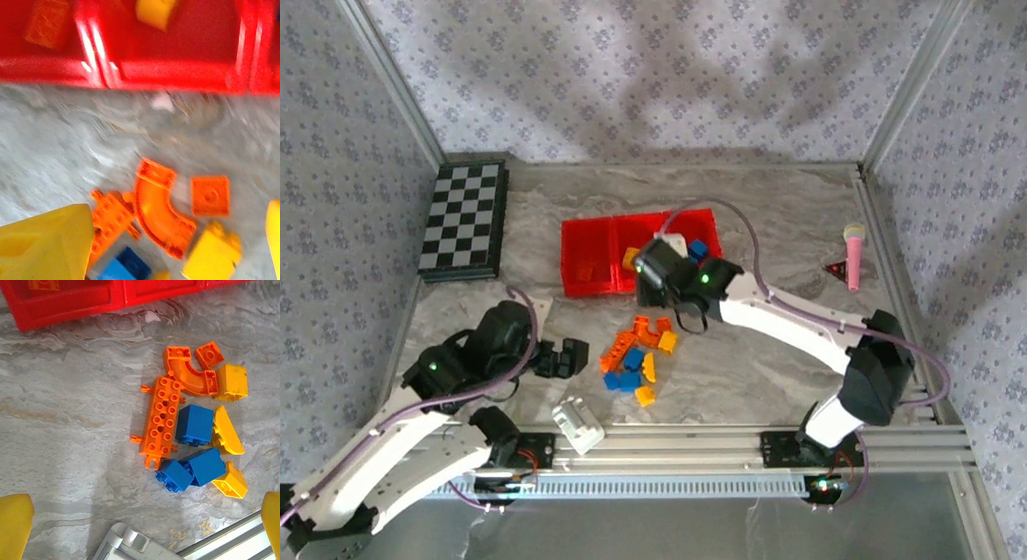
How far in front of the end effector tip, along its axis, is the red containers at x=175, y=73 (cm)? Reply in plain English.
Approximately 15.2 centimetres.

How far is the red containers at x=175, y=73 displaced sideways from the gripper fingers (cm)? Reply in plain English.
From here, 0.1 centimetres to the left.

